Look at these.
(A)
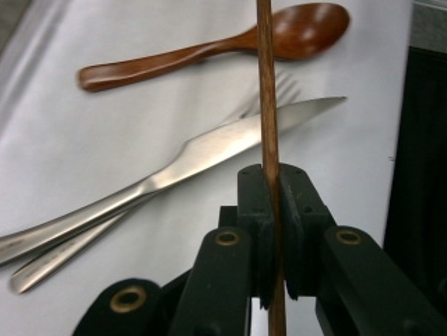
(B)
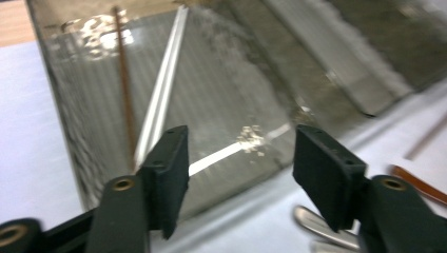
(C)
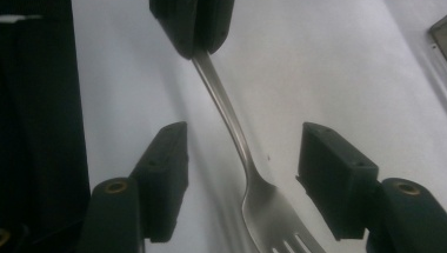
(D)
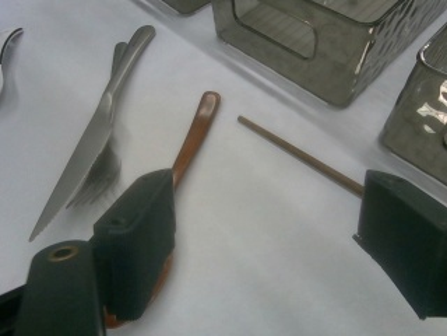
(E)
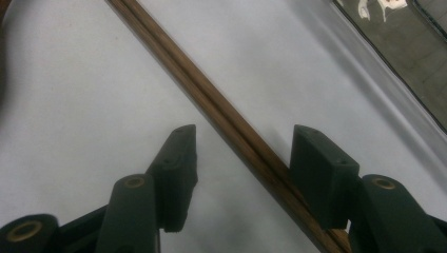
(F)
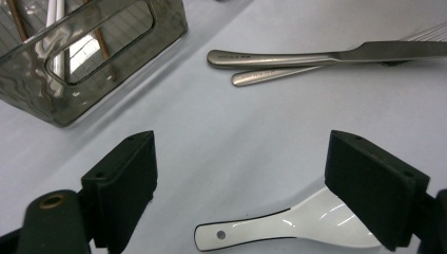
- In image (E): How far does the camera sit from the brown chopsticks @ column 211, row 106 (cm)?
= 11.3
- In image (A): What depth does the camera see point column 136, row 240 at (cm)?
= 17.5
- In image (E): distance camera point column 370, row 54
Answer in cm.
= 12.7
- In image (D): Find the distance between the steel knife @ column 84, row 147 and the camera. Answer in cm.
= 22.7
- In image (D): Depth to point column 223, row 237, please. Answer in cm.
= 19.9
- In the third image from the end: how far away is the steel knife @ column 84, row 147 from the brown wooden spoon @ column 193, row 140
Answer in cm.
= 7.9
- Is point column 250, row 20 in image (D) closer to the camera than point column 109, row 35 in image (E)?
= No
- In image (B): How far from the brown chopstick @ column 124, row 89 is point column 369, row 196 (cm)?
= 22.9
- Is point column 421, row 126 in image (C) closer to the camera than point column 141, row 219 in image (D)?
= No
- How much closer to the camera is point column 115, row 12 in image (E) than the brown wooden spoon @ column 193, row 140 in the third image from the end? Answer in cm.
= 11.6
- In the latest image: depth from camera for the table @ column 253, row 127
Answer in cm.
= 18.8
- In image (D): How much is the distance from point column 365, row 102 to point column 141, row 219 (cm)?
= 22.6
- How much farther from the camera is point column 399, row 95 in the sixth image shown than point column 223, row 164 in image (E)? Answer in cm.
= 8.0
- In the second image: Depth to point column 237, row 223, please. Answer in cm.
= 19.8
